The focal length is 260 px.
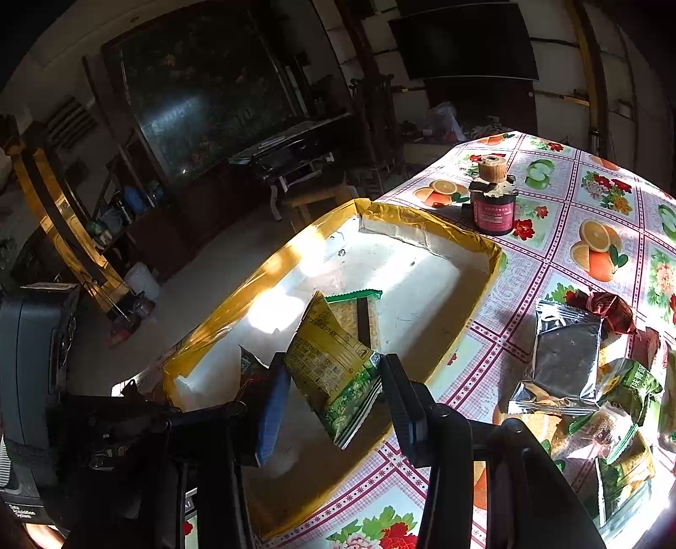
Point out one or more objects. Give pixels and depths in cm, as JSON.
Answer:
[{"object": "yellow-green packet", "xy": [334, 363], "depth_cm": 10.7}, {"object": "dark jar", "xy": [493, 203], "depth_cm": 23.3}]

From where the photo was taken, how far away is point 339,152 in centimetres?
168.4

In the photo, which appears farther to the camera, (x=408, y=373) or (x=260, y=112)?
(x=260, y=112)

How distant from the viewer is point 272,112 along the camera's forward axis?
100.00 inches

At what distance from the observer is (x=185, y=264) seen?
2.475m

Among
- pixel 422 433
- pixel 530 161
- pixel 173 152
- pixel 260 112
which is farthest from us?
pixel 260 112

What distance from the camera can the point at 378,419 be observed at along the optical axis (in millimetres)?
166

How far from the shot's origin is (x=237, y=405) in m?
0.078

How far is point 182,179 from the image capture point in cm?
222.5

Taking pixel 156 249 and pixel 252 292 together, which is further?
pixel 156 249

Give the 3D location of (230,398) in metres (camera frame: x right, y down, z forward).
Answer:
(-0.097, 0.100, 0.215)

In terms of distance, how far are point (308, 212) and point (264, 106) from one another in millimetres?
1999

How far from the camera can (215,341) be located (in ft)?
0.797

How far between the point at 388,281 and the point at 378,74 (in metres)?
2.877

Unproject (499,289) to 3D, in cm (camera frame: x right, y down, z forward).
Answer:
(15.8, -0.2, 21.1)

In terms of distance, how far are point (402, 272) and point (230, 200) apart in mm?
2810

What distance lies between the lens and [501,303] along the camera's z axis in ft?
0.659

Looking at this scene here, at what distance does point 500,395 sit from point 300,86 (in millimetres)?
3631
